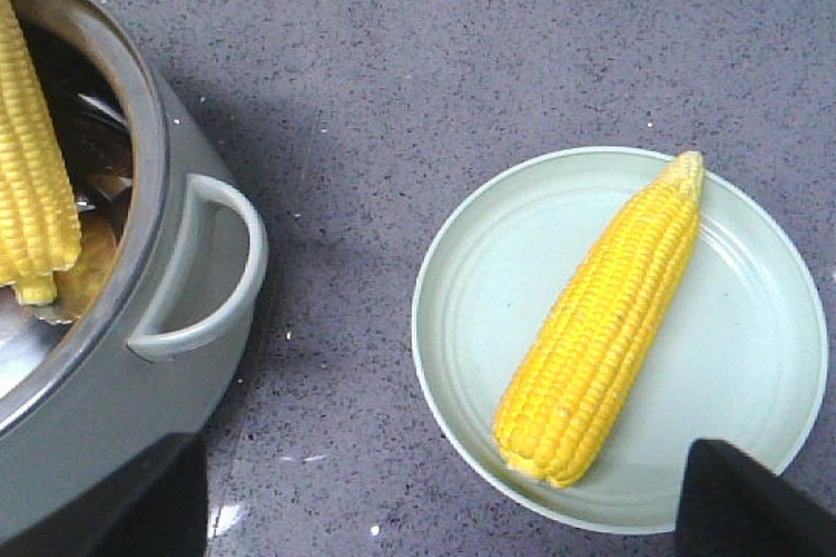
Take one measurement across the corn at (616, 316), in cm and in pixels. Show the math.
True span ≈ 4.6 cm
Endpoints: (565, 289), (653, 336)
Apparent span = √((653 - 565)² + (336 - 289)²) = 100 px
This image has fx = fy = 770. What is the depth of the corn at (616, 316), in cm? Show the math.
Distance from the camera = focal length · true span / apparent span = 770 · 4.6 / 100 = 35.4 cm
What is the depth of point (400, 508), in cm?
37.5
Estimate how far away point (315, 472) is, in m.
0.383
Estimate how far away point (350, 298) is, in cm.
41.8
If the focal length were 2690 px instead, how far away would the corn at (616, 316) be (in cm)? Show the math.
Distance from the camera = focal length · true span / apparent span = 2690 · 4.6 / 100 = 123.7 cm
